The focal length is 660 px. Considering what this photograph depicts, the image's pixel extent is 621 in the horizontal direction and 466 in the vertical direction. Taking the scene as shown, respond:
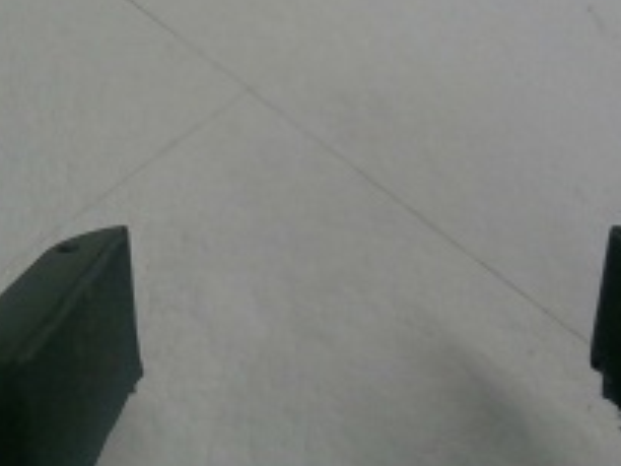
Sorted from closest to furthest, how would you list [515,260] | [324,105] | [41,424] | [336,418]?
[41,424]
[336,418]
[515,260]
[324,105]

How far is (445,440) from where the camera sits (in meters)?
0.12

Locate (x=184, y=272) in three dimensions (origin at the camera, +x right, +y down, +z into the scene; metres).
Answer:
(-0.027, 0.008, 0.140)

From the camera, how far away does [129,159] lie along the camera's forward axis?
6.10 inches

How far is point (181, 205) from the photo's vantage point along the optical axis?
149mm

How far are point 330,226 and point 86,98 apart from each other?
0.229ft

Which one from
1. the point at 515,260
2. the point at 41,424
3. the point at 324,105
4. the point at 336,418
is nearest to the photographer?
the point at 41,424

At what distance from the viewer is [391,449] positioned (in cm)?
12.4

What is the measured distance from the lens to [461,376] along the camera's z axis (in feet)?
0.43

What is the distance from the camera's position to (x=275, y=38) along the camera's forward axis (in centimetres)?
17.8

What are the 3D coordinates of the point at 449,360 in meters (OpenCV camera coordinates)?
(0.028, 0.026, 0.133)

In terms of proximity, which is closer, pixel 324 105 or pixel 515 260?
pixel 515 260

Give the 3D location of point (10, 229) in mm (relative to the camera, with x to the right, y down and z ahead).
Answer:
(-66, -1, 144)

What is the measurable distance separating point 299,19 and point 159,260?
8.2cm

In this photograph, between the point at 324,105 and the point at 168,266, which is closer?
the point at 168,266

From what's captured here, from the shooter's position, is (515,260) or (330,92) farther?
(330,92)

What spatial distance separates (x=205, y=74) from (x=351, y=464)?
0.335ft

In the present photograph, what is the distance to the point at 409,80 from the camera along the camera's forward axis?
0.17 m

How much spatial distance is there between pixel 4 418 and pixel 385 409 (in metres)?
0.08

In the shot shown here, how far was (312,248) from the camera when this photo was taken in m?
0.14

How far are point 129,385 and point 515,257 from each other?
0.09 meters

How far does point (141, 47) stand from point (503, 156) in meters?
0.10

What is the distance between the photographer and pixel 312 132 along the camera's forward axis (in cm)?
16.2
